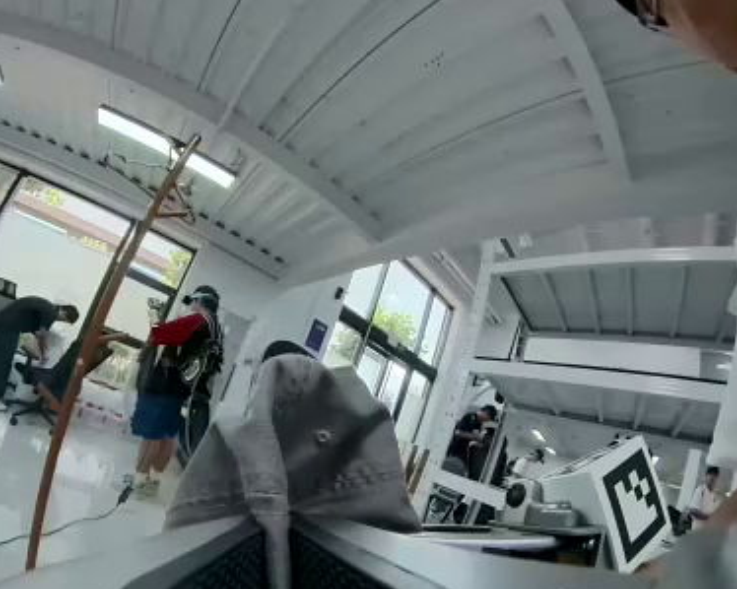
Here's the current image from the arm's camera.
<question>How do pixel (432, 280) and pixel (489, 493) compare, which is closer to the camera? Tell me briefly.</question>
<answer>I'd say pixel (489, 493).</answer>
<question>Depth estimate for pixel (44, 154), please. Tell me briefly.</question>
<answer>Looks like 7.1 feet.</answer>
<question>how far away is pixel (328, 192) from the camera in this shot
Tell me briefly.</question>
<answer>About 8.3 feet.</answer>
